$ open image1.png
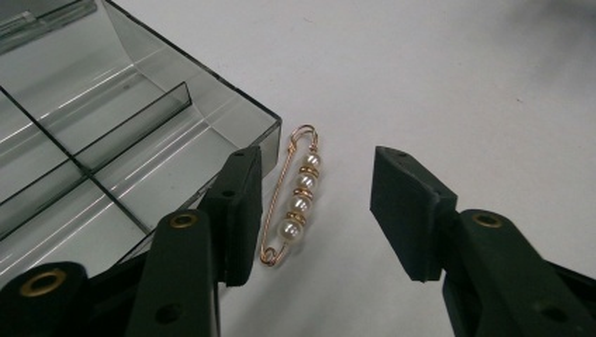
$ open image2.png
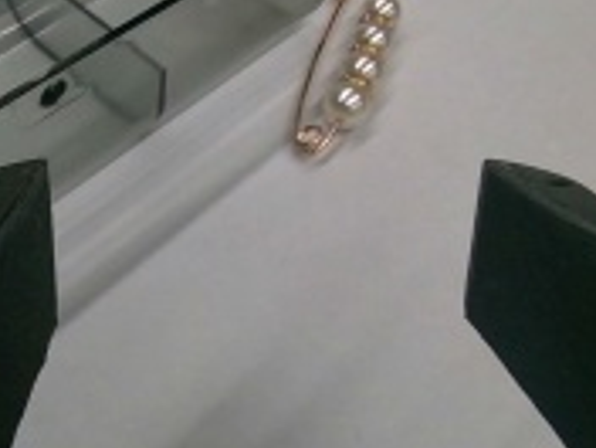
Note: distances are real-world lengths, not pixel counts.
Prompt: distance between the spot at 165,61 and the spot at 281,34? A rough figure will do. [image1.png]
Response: 93 millimeters

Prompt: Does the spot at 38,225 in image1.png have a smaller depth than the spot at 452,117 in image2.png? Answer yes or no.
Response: yes

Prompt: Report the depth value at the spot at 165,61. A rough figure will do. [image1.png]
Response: 148 millimeters

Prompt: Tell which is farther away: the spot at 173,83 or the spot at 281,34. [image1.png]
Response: the spot at 281,34

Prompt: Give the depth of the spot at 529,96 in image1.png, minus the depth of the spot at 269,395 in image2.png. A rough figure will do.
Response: 53 millimeters

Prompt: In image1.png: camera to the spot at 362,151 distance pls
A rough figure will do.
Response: 168 millimeters

